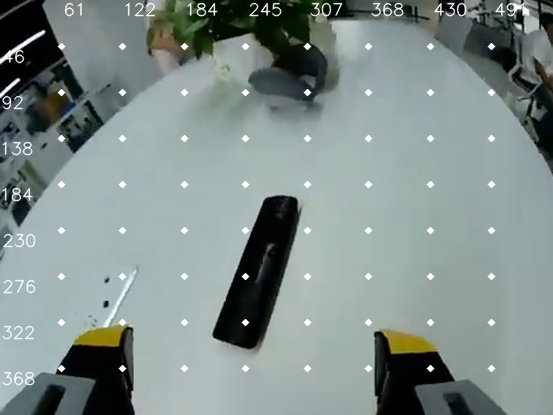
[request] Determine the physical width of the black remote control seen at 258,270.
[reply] Side to side, the width of the black remote control seen at 258,270 is about 41 millimeters.
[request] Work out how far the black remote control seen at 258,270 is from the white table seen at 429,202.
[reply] From the black remote control seen at 258,270 to the white table seen at 429,202 it is 192 millimeters.
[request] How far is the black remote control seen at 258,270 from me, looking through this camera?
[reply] The camera sees the black remote control seen at 258,270 at a depth of 211 millimeters.
